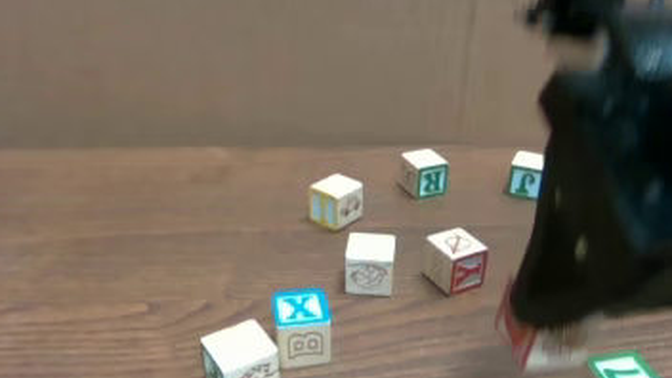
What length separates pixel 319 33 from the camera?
584mm

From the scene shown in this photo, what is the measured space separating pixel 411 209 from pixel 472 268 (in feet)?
0.381

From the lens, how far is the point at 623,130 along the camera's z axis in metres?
0.173

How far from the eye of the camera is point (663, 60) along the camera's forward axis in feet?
0.657

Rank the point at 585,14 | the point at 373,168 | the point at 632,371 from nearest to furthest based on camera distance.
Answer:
the point at 585,14 → the point at 632,371 → the point at 373,168

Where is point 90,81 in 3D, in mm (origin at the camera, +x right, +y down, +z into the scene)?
(-232, -101, 605)

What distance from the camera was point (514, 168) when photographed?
1.692ft

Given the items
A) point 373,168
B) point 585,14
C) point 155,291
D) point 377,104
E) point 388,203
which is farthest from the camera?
point 377,104

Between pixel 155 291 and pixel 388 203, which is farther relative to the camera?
pixel 388 203

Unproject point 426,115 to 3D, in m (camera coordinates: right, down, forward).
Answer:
(0.091, -0.072, 0.620)

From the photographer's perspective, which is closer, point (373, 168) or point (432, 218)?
point (432, 218)

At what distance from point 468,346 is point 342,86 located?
12.65 inches

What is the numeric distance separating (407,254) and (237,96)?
260mm

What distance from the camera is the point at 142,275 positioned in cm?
42.2

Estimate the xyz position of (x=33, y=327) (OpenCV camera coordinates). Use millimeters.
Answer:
(-181, 83, 373)

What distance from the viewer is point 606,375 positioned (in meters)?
0.294

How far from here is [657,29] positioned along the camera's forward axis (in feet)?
0.692

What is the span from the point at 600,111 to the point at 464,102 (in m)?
0.445

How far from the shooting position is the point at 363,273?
396mm

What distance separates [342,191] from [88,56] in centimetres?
29.5

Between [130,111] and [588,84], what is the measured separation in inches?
20.34

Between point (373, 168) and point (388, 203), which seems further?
point (373, 168)

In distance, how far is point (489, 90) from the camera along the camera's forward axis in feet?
1.995
